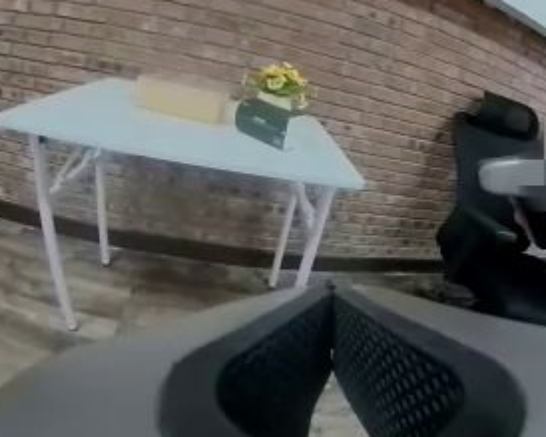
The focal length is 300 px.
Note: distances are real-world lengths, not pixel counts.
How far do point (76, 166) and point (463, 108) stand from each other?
5.028 ft

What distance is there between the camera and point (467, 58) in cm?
100.2

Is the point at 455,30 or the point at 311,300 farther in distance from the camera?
the point at 455,30

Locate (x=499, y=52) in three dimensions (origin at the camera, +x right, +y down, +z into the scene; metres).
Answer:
(1.032, -0.722, 0.983)

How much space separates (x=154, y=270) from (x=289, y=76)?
983mm

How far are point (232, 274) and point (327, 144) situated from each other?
0.835m

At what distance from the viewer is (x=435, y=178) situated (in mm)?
1308

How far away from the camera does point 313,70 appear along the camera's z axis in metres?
1.022

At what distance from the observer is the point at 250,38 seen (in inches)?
37.48

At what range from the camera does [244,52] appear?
0.977m

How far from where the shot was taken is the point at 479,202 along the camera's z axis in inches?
41.15

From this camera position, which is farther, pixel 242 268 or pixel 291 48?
pixel 242 268

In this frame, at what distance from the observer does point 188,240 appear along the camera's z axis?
4.544 ft

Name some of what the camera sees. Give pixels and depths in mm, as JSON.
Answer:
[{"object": "packet", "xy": [268, 120], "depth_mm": 673}]

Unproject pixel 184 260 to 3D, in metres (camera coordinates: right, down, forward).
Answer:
(-0.404, 0.196, 1.420)

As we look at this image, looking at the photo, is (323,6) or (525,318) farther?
(323,6)

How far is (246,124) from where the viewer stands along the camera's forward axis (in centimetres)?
71.7

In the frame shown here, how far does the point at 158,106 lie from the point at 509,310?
3.675ft
